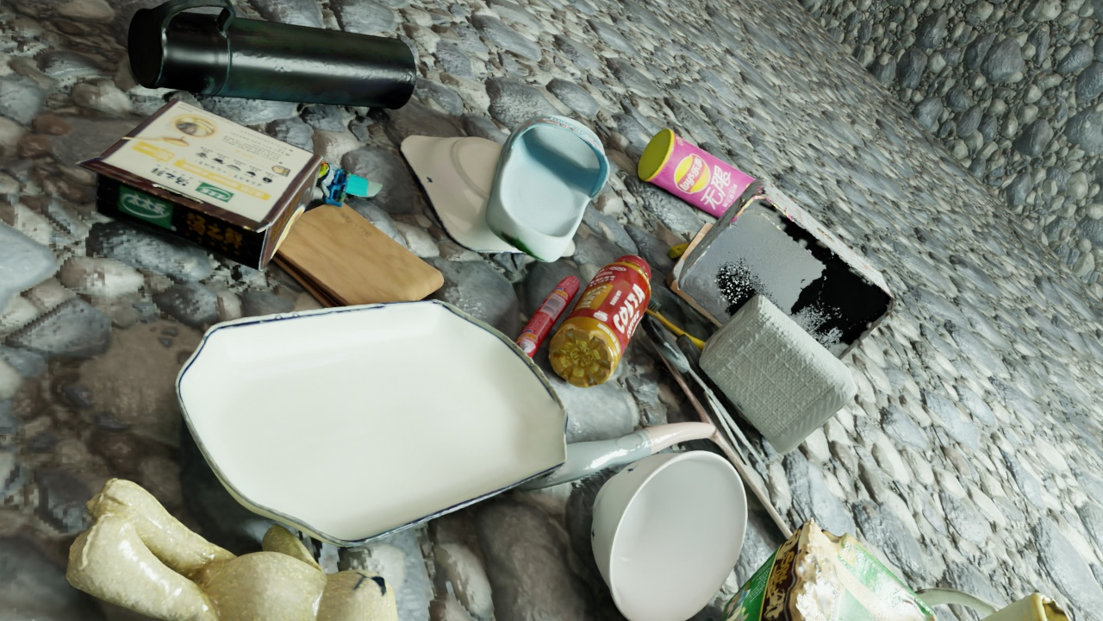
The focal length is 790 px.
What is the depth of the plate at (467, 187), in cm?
77.4
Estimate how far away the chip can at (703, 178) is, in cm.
103.9
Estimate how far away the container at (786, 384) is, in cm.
73.1
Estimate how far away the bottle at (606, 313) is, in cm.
70.1
